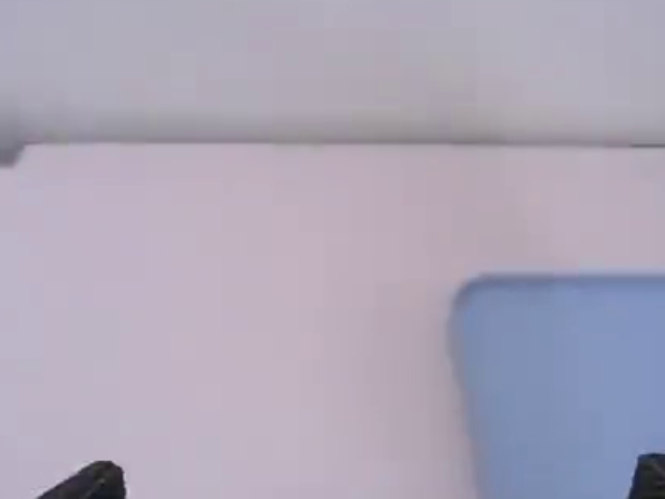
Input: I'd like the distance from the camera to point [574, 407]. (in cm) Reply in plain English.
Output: From where the picture was taken, point [574, 407] is about 36.2 centimetres away.
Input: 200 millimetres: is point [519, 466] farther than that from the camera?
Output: yes
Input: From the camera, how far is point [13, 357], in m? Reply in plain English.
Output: Point [13, 357] sits 0.384 metres from the camera.
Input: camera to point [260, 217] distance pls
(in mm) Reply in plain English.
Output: The range from the camera to point [260, 217] is 478 millimetres.
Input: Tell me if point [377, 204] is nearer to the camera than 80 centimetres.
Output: yes
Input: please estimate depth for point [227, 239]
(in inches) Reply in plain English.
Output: The distance from the camera to point [227, 239] is 18.1 inches.
